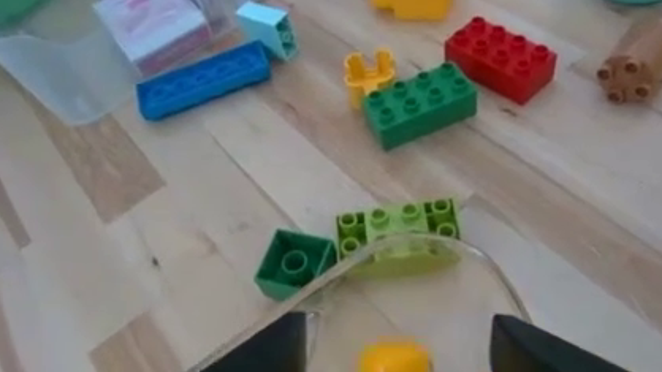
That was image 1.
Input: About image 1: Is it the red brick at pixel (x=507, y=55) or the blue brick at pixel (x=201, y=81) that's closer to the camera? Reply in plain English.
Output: Weighing the red brick at pixel (x=507, y=55) against the blue brick at pixel (x=201, y=81) for camera distance, the nearer is the red brick.
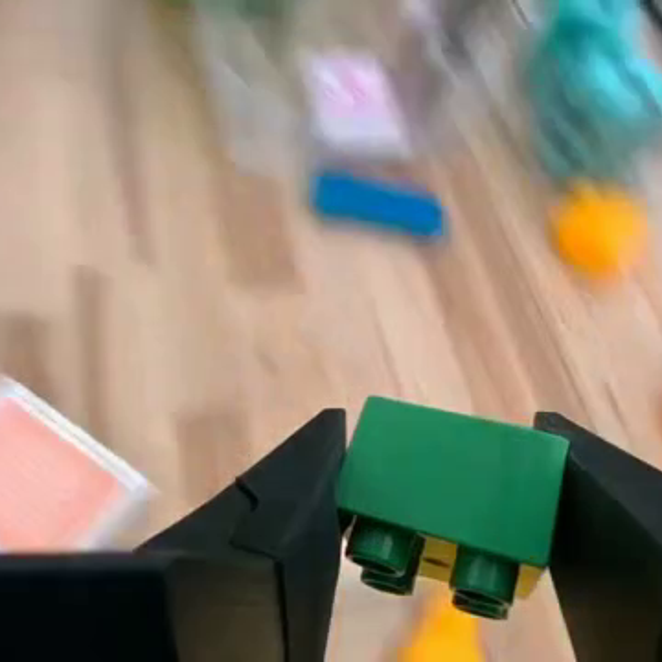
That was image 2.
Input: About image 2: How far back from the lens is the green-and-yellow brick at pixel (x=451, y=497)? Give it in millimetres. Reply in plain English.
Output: Measured from the camera, the green-and-yellow brick at pixel (x=451, y=497) is 88 millimeters away.
